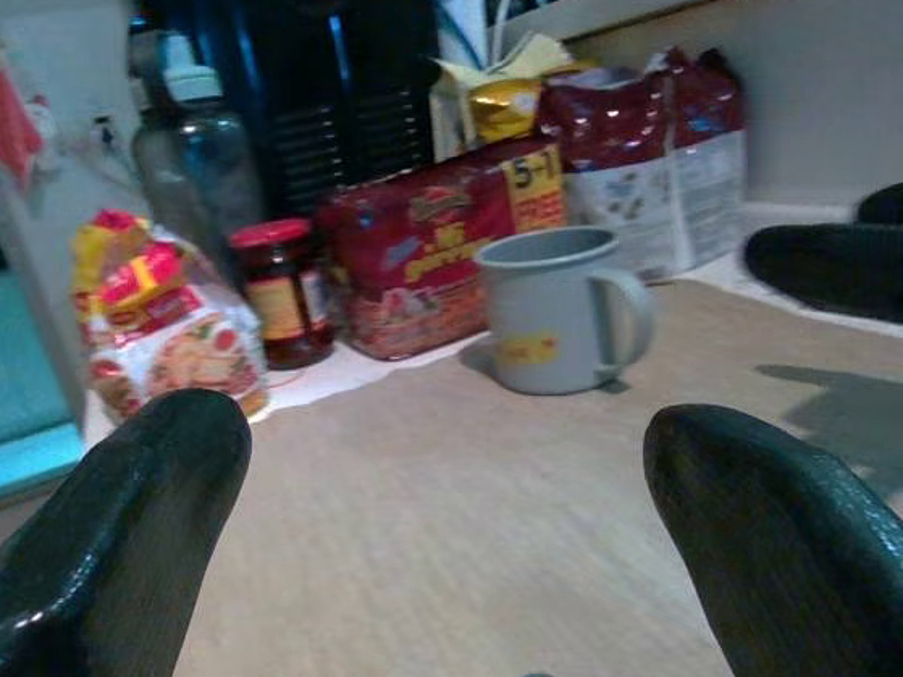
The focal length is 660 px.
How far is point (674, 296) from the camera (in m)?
0.481
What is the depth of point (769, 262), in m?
0.229
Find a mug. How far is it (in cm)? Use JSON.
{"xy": [554, 309], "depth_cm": 36.0}
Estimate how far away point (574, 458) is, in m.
0.315
